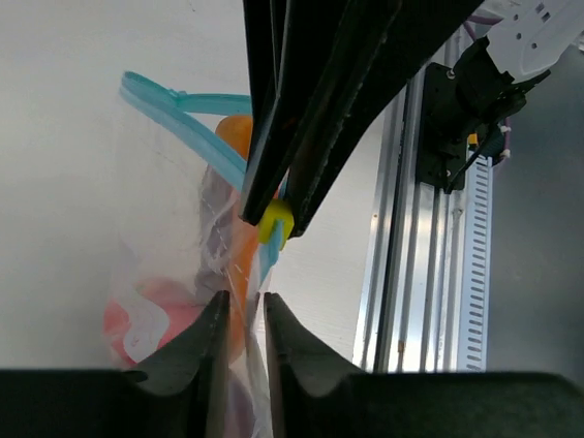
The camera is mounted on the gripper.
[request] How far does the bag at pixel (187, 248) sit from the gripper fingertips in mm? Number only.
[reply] 307
